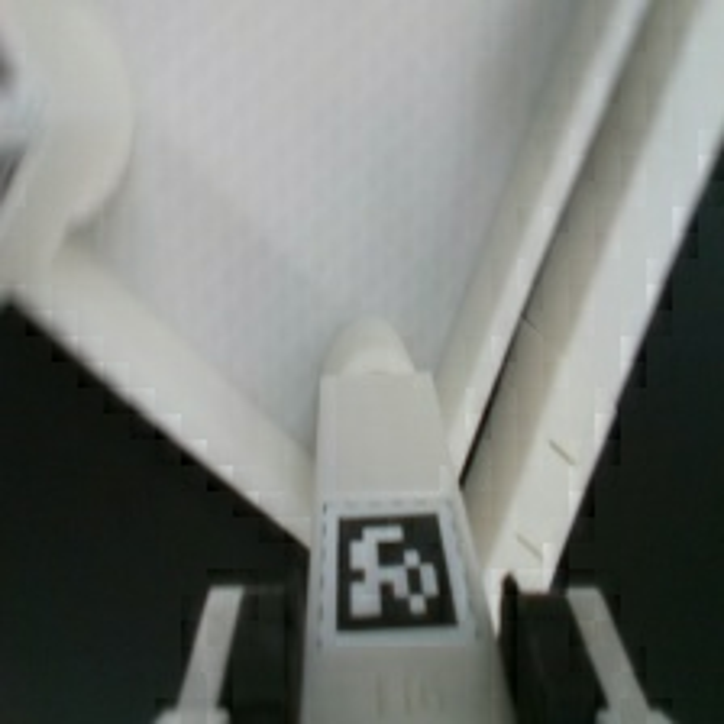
What's the distance to the spot at (638, 460) from the camera position? Round it. Reply in plain English.

Relative to the camera, the spot at (638, 460) sits at a depth of 20 centimeters.

Between the spot at (111, 644) and the spot at (150, 98), which is further from where the shot was taken? Reply in plain English.

When the spot at (150, 98) and the spot at (111, 644) are compared by camera distance, the farther is the spot at (111, 644).

How far is the spot at (538, 328) located from the spot at (638, 460)? Round it. Reply in plain English.

A string stretched from the spot at (538, 328) to the spot at (638, 460) would measure 6 centimeters.

Would you say the spot at (476, 172) sits under 27 centimeters away from the camera?

Yep.

Depth of the spot at (418, 172) from the viewer? Round it. Reply in plain English.

The distance from the camera to the spot at (418, 172) is 17 centimeters.

The spot at (8, 631) is how far from the camera? Round it. Reply in plain English.

The camera sees the spot at (8, 631) at a depth of 18 centimeters.

How much distance separates the camera from the spot at (538, 328)? Round it. Reply in plain English.

The spot at (538, 328) lies at roughly 17 centimeters from the camera.

